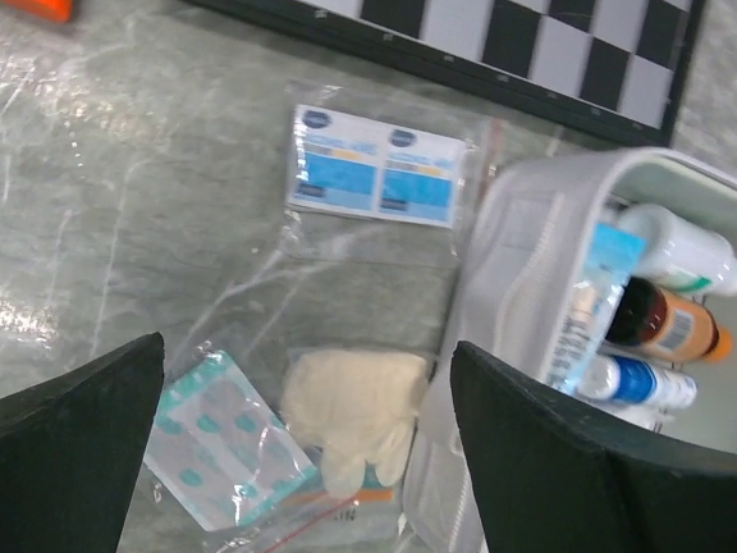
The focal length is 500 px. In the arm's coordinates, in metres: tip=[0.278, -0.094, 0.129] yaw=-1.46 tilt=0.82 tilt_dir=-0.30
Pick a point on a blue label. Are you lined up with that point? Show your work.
Blue label: at (639, 382)
Going straight down, the gripper lands at: (225, 292)
Gap right in the image ≈ 0.258 m
Gap up in the image ≈ -0.064 m
Image right, in the arm's axes = (cos(yaw), sin(yaw)) = (cos(-1.46), sin(-1.46)) = (0.111, -0.994)
Image up, in the arm's axes = (-sin(yaw), cos(yaw)) = (0.994, 0.111)
Move = gap right · image right + gap up · image up = 0.258 · (0.111, -0.994) + (-0.064) · (0.994, 0.111) = (-0.035, -0.264) m
Goal = tip + move = (0.278, -0.094) + (-0.035, -0.264) = (0.243, -0.358) m
Length of the move = √((-0.035)² + (-0.264)²) = 0.266 m
Lined up (within 0.02 m)? 0.266 ≥ 0.02, so no
